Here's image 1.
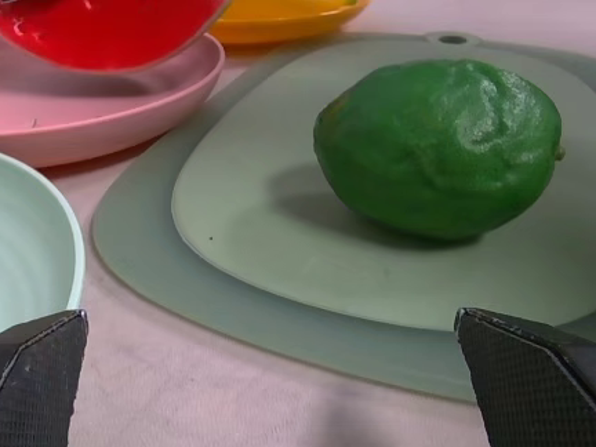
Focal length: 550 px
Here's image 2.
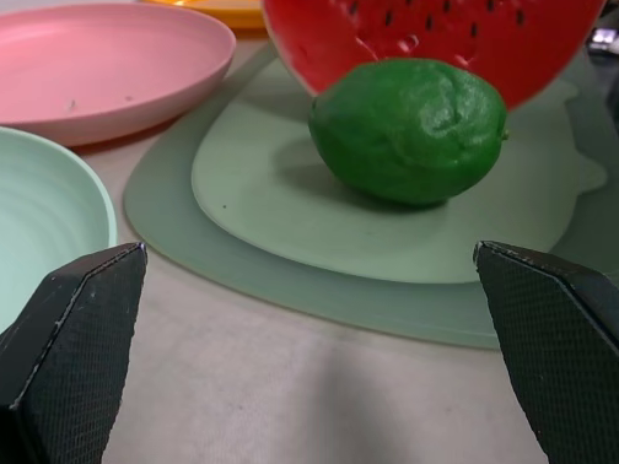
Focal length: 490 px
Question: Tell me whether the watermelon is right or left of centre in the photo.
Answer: right

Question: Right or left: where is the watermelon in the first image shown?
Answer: left

